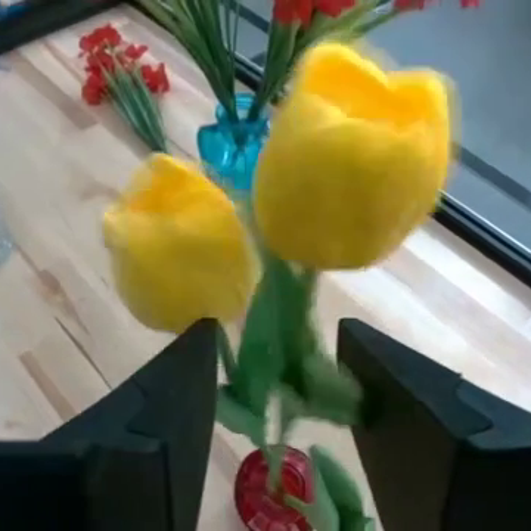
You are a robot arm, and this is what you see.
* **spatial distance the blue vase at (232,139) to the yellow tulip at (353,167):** 37 centimeters.
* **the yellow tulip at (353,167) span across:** 3 centimeters.
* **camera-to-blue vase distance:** 43 centimeters.
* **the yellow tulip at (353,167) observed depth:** 7 centimeters.
